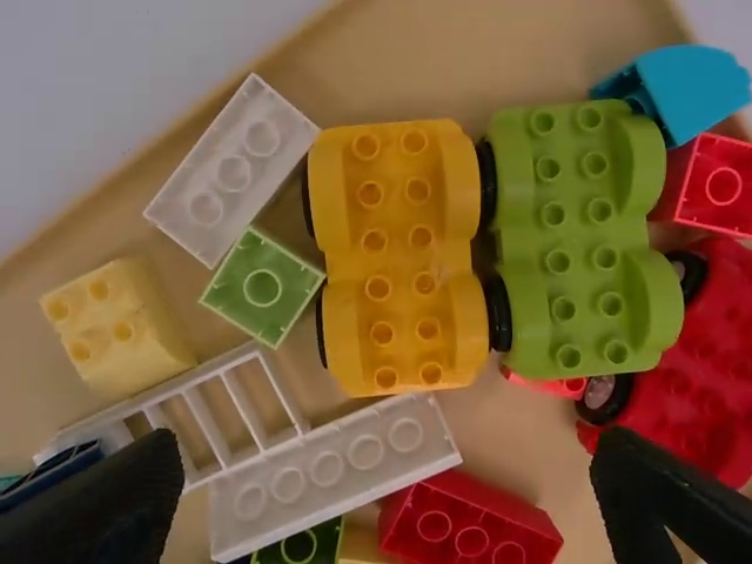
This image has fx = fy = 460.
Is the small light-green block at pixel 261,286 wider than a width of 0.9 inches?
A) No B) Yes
B
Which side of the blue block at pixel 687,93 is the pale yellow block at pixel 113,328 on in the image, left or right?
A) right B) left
B
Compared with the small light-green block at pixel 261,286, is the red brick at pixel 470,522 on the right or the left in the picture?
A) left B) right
B
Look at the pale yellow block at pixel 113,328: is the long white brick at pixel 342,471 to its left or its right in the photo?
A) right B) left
A
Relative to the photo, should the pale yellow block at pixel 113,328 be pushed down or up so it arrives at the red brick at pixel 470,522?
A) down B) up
A
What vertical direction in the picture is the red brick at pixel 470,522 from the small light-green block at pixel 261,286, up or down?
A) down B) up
A
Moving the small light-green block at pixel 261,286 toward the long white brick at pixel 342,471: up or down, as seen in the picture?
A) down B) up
A
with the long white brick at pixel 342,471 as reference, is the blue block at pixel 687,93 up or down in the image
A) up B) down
A
